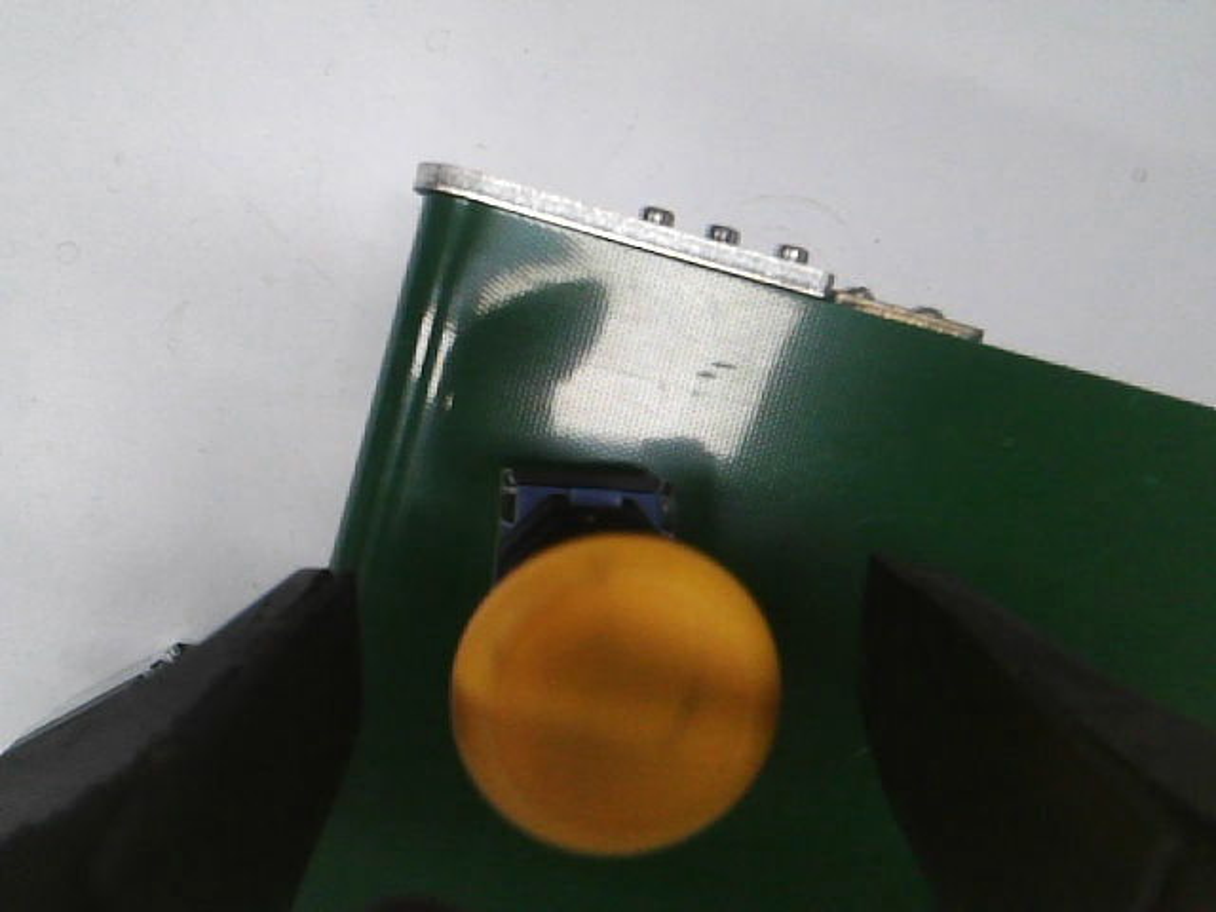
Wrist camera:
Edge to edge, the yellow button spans 1.5 in.
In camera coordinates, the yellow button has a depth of 4.2 in.
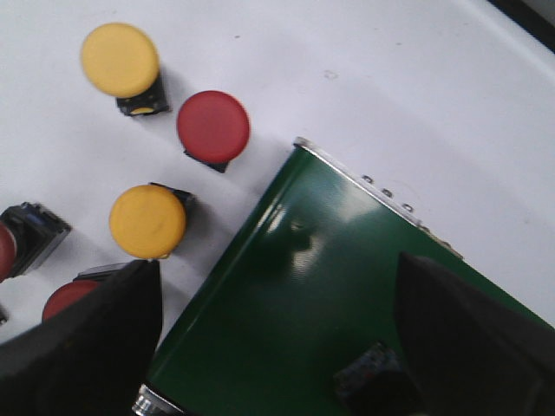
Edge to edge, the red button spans 1.5 in.
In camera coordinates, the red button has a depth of 8.7 in.
